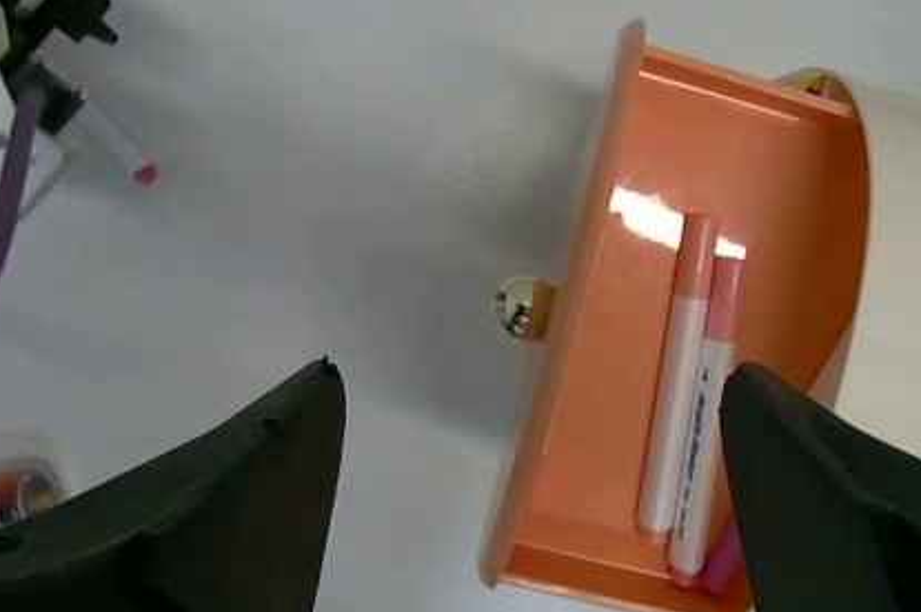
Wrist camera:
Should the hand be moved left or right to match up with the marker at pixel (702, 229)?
right
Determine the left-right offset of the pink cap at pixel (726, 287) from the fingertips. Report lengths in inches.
2.7 to the right
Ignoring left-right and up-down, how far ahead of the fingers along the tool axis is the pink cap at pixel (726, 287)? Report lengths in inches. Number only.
4.5
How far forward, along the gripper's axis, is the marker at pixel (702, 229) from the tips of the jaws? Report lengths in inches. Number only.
5.2
